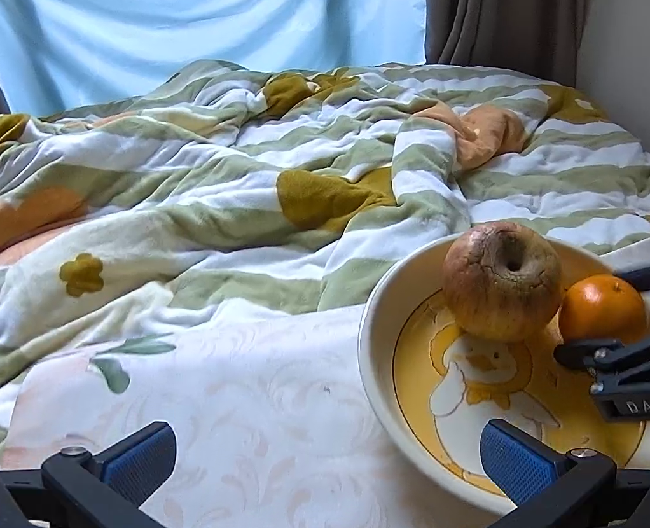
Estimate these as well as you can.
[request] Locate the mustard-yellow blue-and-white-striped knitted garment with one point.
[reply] Not visible
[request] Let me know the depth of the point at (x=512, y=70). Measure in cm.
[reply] 118.3
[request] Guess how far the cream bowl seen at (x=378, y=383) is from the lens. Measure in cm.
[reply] 22.8
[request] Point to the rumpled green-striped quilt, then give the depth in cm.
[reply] (x=200, y=205), 66.6 cm
